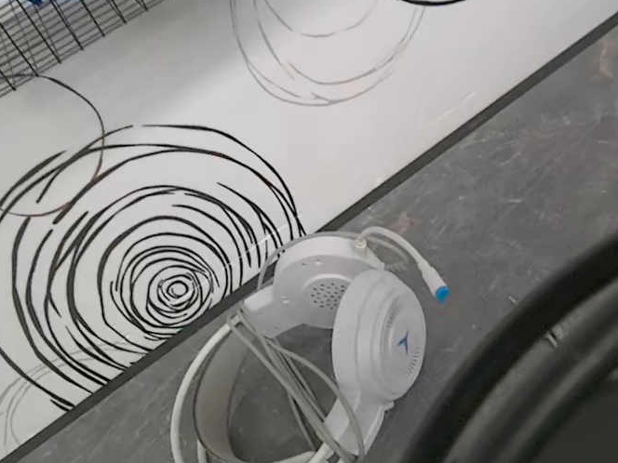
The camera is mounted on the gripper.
measured depth of the headband at pixel (218, 413) ... 527 millimetres
point-to-point distance the headband at pixel (218, 413)–point (584, 224) ... 349 millimetres
camera proximity point (377, 129) vs point (610, 210) ... point (610, 210)
camera depth of point (60, 106) ... 554 millimetres
farther object (point (583, 45) | point (584, 224)) ... point (583, 45)
point (394, 104) depth ... 670 millimetres
point (8, 129) depth value ... 546 millimetres
Euclidean distance point (377, 129) to point (394, 104) ... 30 millimetres
